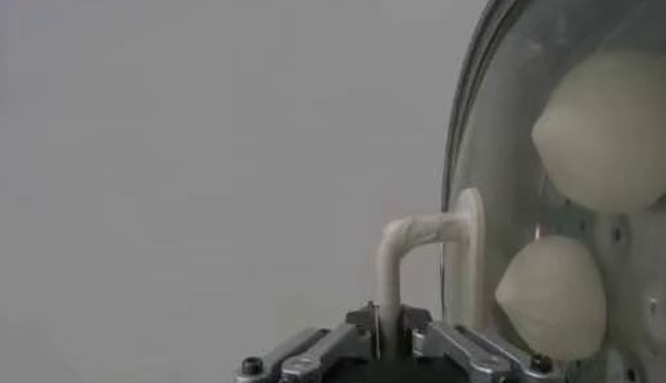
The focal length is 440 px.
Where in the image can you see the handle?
[427,236]

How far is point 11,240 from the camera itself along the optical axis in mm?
490

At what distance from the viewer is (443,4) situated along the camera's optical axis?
51.0 centimetres

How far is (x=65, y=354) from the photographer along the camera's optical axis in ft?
1.58

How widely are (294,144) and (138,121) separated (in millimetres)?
169

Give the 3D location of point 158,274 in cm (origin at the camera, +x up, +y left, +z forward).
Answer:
(-9.1, 18.8, 48.3)

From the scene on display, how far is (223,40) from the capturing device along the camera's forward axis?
499mm

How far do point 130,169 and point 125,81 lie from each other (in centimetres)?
9.5

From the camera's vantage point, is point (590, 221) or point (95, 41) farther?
point (95, 41)

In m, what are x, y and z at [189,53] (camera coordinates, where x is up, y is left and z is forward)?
(0.150, 0.156, 0.496)

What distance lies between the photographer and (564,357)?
24.0 centimetres

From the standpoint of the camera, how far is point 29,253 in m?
0.49

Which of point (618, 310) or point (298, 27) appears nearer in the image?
point (618, 310)

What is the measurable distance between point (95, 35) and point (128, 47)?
39 millimetres

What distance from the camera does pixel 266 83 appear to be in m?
0.50

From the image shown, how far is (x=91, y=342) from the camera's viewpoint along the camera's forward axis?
48.2cm

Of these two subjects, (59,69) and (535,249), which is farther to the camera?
(59,69)

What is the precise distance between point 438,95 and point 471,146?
23.9 cm
